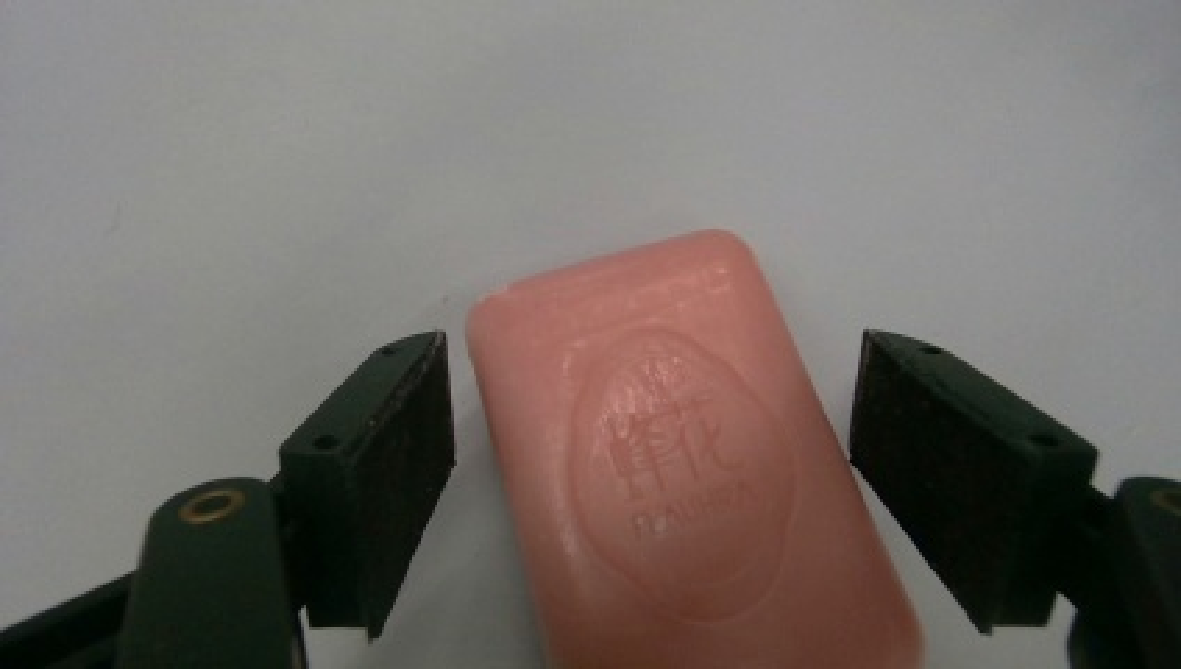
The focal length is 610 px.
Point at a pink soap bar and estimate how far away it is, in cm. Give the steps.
Location: (706, 561)
Edges: (516, 523), (835, 442)
Size in pixels = sqrt((835 - 516)^2 + (523 - 442)^2) = 329 px
Physical size: about 5.0 cm
Depth = focal length * physical size / size in pixels = 610 * 5.0 / 329 = 9.3 cm
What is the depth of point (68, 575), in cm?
11.2
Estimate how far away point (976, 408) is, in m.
0.073
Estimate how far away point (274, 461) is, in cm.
11.9
